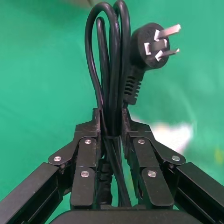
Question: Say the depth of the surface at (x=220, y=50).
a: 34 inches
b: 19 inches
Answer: b

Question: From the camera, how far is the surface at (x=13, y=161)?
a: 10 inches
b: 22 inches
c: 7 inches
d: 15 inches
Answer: d

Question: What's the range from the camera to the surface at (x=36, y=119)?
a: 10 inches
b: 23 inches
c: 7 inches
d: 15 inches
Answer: d

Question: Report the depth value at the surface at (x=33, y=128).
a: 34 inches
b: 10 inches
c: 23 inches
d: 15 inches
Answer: d

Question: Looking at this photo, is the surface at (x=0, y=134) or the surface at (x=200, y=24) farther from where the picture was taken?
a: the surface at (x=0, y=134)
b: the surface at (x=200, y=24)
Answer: b

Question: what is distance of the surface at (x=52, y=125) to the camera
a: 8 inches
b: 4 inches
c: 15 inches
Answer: c

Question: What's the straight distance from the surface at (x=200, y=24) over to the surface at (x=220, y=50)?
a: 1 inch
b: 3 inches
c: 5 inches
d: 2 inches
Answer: b

